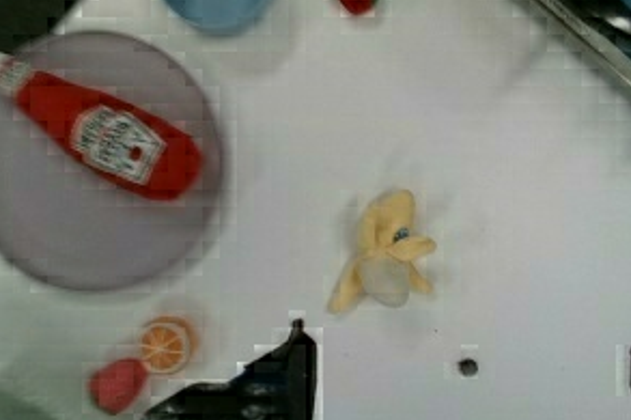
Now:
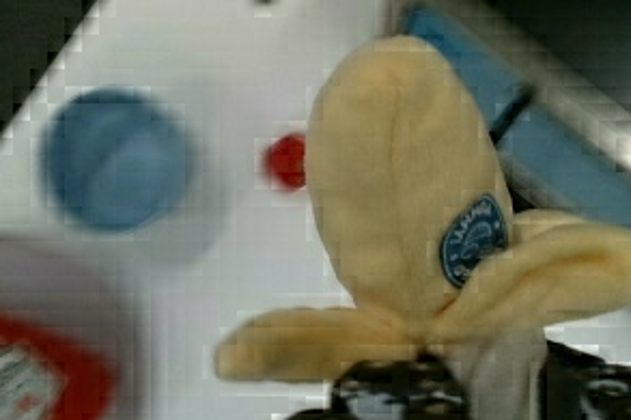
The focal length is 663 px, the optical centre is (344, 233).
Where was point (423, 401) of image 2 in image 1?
on the gripper
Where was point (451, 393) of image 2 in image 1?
on the gripper
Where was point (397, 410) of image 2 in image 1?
on the gripper
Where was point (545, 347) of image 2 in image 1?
on the gripper
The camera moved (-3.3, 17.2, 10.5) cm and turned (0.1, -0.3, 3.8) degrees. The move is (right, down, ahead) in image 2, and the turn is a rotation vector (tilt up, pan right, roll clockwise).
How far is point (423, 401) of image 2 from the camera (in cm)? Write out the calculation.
Same point in image 1: it moves with the camera, so can't triangulate
Depth by eye ~ 11.6 cm
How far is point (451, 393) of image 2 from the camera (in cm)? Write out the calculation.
Same point in image 1: it moves with the camera, so can't triangulate
Depth by eye ~ 12.1 cm
